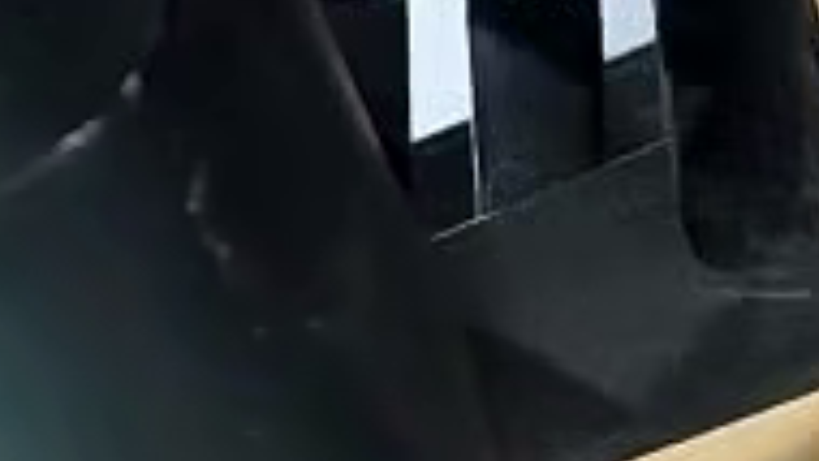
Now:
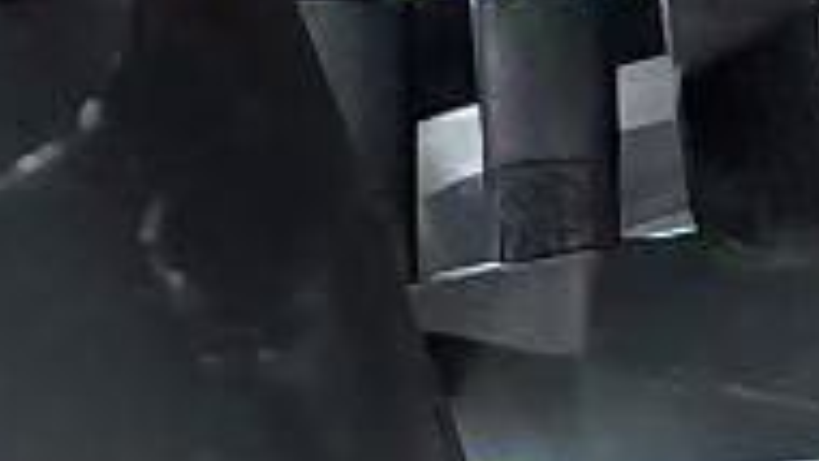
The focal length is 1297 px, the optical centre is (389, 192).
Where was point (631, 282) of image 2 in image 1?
moved
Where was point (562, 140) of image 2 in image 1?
moved
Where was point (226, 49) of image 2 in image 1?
on the gripper
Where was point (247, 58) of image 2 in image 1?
on the gripper
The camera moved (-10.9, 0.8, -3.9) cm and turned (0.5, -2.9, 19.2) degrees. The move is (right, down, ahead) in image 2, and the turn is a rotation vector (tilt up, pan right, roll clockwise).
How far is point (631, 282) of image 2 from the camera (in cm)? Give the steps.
Same point in image 1: it moved, so can't triangulate
Estimated depth ≈ 11.2 cm
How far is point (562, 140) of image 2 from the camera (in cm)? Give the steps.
Same point in image 1: it moved, so can't triangulate
Estimated depth ≈ 11.7 cm
